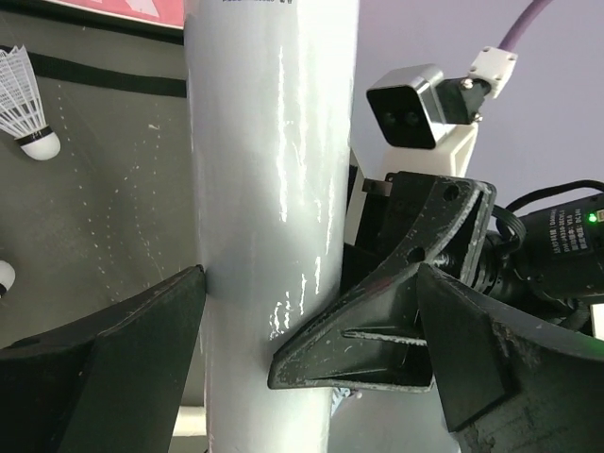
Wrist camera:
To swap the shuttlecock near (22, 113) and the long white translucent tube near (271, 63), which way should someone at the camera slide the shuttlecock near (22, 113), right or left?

right

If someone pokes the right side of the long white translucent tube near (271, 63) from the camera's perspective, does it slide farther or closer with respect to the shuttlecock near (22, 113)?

closer

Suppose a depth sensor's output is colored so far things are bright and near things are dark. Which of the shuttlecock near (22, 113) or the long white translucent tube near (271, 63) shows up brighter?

the shuttlecock

